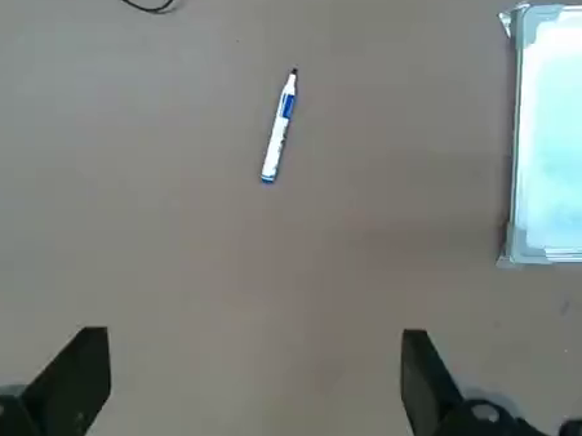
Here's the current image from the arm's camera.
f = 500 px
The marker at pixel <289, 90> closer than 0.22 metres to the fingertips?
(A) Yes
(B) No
(B)
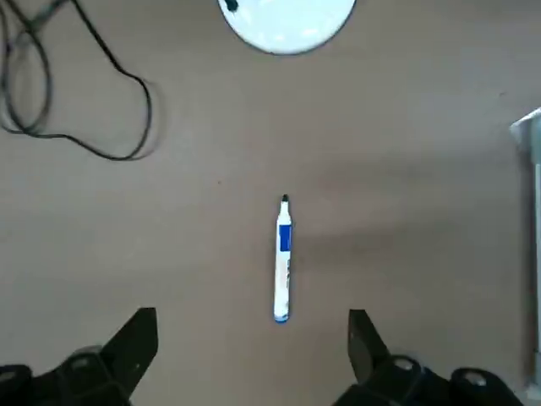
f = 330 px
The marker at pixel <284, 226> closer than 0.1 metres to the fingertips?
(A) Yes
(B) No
(B)
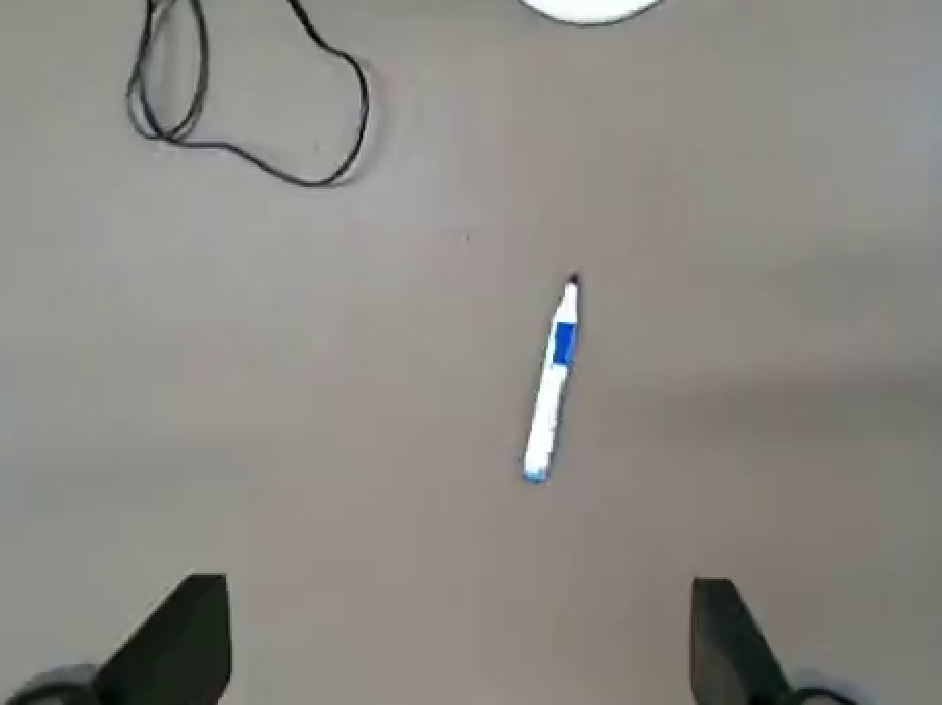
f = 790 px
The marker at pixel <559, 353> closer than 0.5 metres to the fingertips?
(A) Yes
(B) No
(A)
